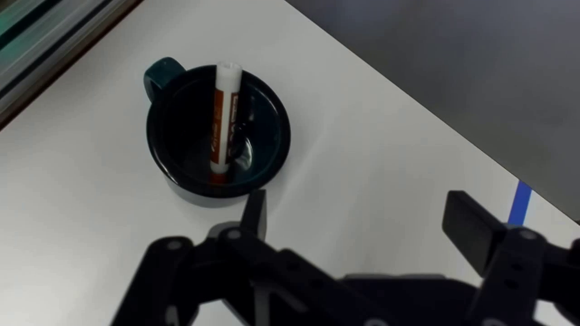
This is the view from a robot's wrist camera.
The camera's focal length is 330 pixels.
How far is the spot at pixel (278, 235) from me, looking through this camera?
33.1 centimeters.

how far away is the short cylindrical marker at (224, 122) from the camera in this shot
26.0 centimeters.

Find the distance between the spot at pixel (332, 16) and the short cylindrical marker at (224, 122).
103.1 centimeters.

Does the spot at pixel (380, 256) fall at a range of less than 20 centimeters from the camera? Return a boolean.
False

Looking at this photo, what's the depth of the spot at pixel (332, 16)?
115.2 centimeters.

